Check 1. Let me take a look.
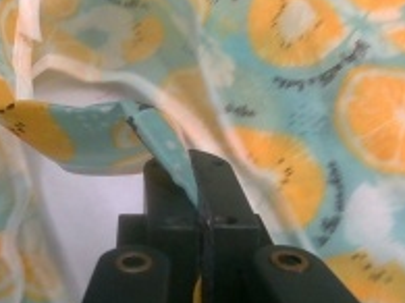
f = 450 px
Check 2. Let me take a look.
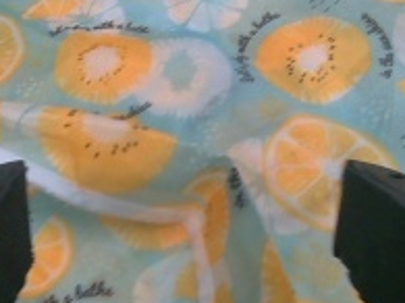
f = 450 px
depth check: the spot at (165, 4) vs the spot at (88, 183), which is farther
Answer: the spot at (165, 4)
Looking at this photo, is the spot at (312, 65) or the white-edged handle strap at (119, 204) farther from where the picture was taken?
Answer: the spot at (312, 65)
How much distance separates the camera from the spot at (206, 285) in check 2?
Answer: ~15.7 cm
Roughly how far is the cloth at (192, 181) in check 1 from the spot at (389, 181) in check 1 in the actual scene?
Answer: ~10.9 cm
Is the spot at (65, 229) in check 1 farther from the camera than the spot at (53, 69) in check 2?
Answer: no
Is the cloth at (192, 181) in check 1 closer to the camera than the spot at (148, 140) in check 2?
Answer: yes
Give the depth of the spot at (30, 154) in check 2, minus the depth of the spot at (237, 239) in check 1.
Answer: 9.3 cm
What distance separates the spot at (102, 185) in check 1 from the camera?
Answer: ~18.1 cm
